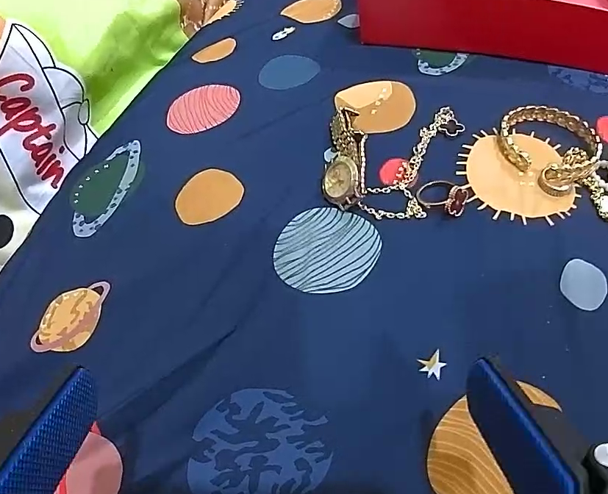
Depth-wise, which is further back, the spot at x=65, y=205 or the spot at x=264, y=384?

spot at x=65, y=205

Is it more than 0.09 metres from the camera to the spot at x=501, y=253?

yes

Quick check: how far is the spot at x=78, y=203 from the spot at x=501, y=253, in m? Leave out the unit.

0.225

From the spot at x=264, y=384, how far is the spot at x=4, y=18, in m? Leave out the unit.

0.253

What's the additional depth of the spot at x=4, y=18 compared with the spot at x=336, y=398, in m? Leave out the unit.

0.044

